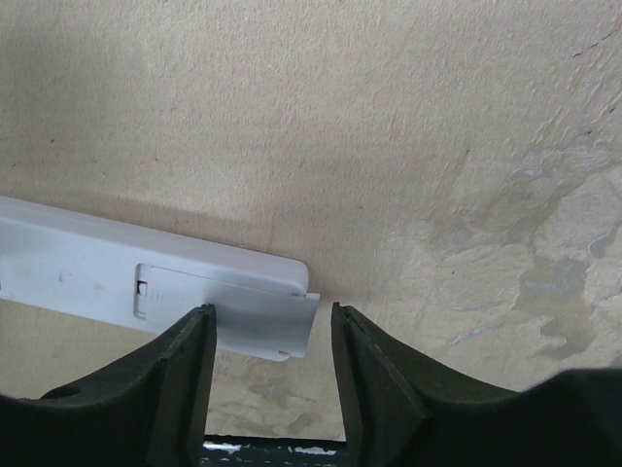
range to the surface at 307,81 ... 14.4 cm
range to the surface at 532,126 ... 15.0 cm
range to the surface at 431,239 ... 16.4 cm
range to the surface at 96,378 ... 7.9 cm
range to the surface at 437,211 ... 16.0 cm
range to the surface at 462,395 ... 7.1 cm
